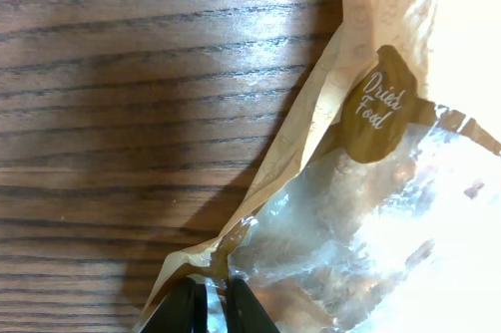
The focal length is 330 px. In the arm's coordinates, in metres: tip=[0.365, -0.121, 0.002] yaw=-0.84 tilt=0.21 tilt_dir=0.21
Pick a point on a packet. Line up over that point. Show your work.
Packet: at (387, 193)
Spot straight below the gripper: (209, 294)
Gap right in the image ≈ 0.051 m
Gap up in the image ≈ 0.030 m
Image right, in the arm's axes = (cos(yaw), sin(yaw)) = (cos(-0.84), sin(-0.84)) = (0.667, -0.745)
Image up, in the arm's axes = (-sin(yaw), cos(yaw)) = (0.745, 0.667)
Move = gap right * image right + gap up * image up = 0.051 * (0.667, -0.745) + 0.030 * (0.745, 0.667) = (0.056, -0.018) m
New position = tip + move = (0.365, -0.121) + (0.056, -0.018) = (0.421, -0.139) m
Length of the move = sqrt(0.056^2 + (-0.018)^2) = 0.059 m
Lined up already (within 0.02 m)? 0.059 >= 0.02, so no
